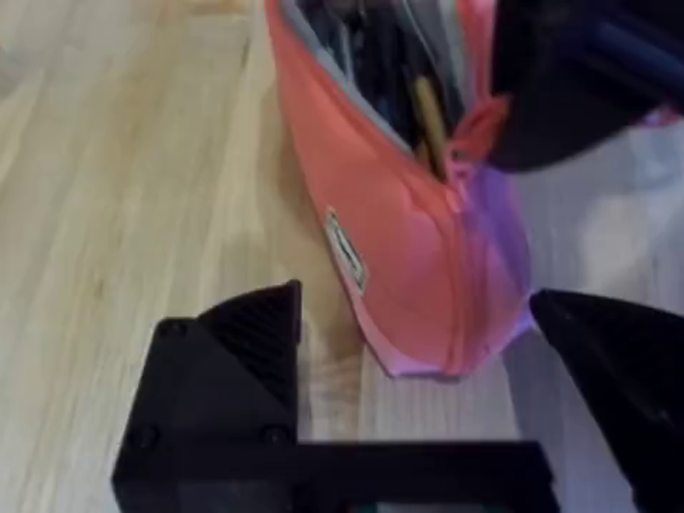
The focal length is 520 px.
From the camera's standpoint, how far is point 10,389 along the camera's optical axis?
0.848 ft

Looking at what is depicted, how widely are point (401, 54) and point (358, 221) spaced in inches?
4.62

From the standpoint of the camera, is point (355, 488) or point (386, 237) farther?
point (386, 237)

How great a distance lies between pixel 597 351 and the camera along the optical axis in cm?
16.9

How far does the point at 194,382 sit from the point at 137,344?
0.478ft

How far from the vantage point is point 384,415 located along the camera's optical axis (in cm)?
24.6

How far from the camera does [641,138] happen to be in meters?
0.297

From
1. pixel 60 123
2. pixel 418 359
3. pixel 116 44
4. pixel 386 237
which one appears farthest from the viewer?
pixel 116 44

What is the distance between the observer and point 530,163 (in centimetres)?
14.3

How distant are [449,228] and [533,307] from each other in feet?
0.205

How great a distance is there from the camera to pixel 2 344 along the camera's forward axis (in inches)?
10.56

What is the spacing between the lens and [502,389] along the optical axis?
24.8cm

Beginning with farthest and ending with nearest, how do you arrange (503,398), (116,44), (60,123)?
1. (116,44)
2. (60,123)
3. (503,398)

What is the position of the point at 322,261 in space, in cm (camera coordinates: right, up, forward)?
(-1.1, -0.3, 27.8)

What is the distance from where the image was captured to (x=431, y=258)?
184mm

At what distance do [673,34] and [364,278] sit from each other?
0.144 meters

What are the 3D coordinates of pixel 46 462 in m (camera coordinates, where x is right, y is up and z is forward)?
(-0.145, -0.101, 0.243)

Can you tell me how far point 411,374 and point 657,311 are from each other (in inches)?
4.31

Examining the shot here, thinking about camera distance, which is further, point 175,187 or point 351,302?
point 175,187

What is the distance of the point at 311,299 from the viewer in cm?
27.0

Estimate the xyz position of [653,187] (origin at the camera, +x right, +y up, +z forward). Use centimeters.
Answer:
(16.3, 3.6, 28.5)

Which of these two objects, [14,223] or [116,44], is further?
[116,44]

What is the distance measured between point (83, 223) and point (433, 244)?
0.711ft
